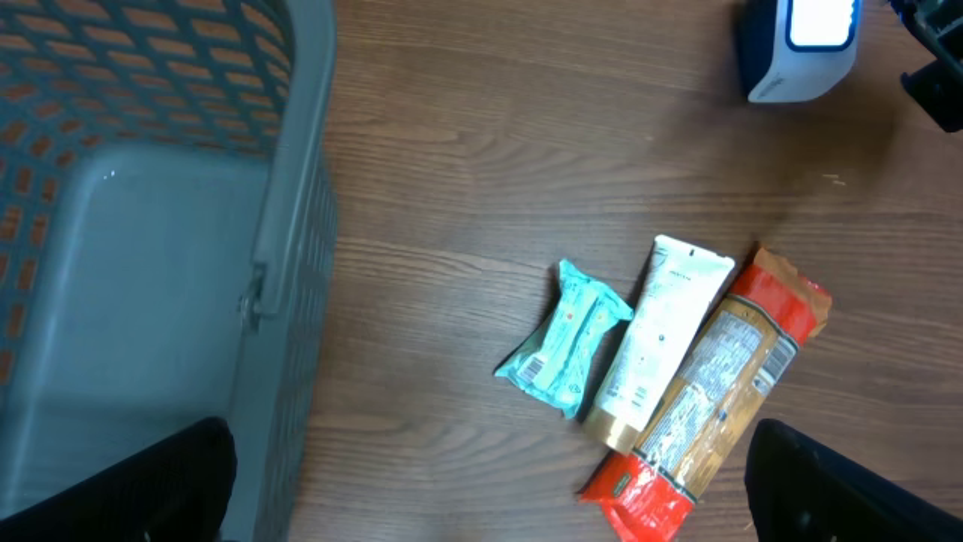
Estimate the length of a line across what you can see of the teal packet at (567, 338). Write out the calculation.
Real size ≈ 12.1 cm
Edge pixels: (533, 396), (601, 282)
Size in pixels = √((601 − 533)² + (396 − 282)²) = 133 px
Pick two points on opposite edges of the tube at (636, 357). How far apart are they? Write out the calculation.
Real size ≈ 20.6 cm
Edge pixels: (594, 437), (697, 247)
Size in pixels = √((697 − 594)² + (437 − 247)²) = 216 px
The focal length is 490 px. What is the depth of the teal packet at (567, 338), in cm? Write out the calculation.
Distance = focal length × real size / size in pixels = 490 × 12.1 / 133 = 44.6 cm
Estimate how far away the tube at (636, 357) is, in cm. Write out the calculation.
Distance = focal length × real size / size in pixels = 490 × 20.6 / 216 = 46.7 cm
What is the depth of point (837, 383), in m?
0.497
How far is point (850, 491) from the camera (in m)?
0.068
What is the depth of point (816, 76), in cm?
48.3
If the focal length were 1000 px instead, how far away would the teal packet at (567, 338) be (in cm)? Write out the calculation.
Distance = focal length × real size / size in pixels = 1000 × 12.1 / 133 = 91.0 cm
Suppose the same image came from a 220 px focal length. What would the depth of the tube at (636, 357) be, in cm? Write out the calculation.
Distance = focal length × real size / size in pixels = 220 × 20.6 / 216 = 21.0 cm
